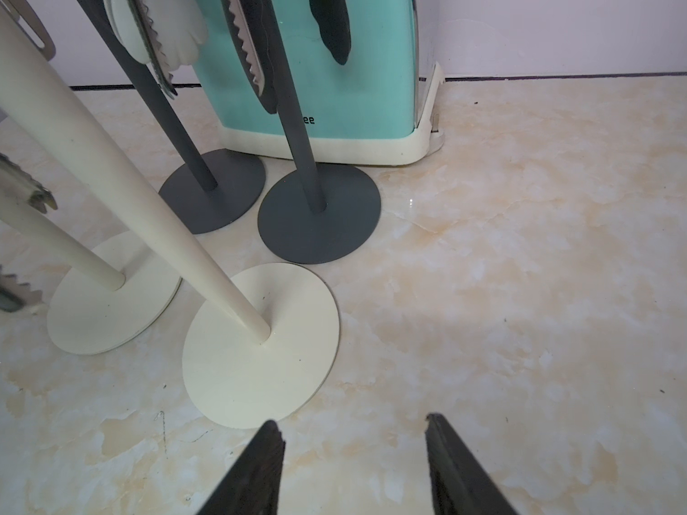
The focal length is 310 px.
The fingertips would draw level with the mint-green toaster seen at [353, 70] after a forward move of 26.4 cm.
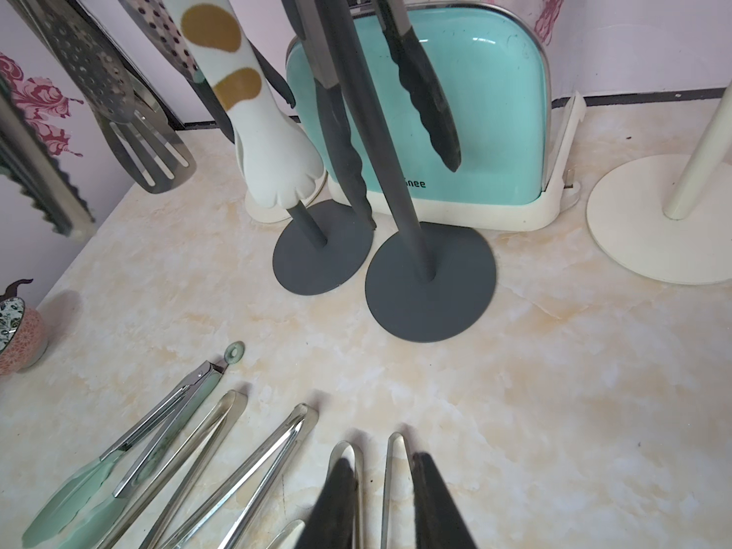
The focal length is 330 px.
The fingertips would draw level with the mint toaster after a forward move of 21.2 cm.
